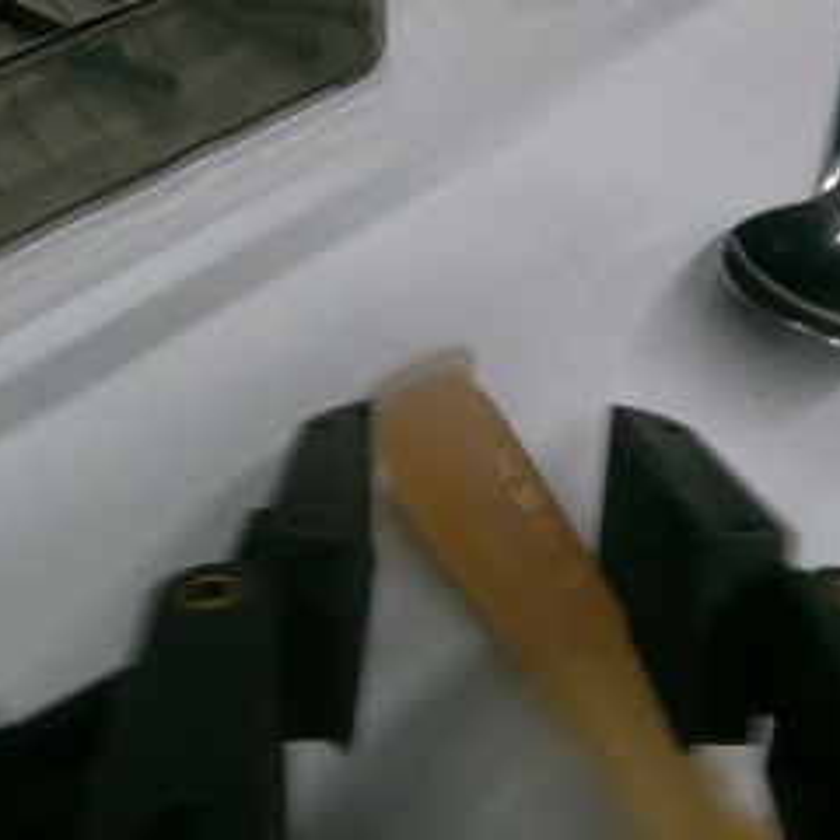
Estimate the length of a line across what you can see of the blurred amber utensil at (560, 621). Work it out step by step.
Actual size ≈ 1.4 cm
Opposite edges: (509, 655), (609, 590)
Apparent size = √((609 - 509)² + (655 - 590)²) = 119 px
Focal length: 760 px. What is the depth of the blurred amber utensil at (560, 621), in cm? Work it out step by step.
Depth = focal length × actual size / apparent size = 760 × 1.4 / 119 = 8.9 cm
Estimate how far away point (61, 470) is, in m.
0.11
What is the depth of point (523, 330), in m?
0.13
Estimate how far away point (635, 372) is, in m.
0.12
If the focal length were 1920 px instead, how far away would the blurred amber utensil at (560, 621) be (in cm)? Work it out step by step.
Depth = focal length × actual size / apparent size = 1920 × 1.4 / 119 = 22.6 cm
